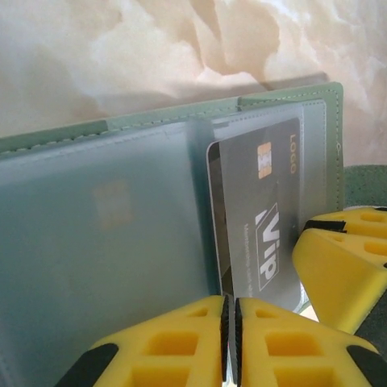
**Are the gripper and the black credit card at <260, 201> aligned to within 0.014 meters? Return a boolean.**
False

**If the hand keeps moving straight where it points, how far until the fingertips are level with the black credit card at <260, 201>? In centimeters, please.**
Roughly 2.7 centimeters.

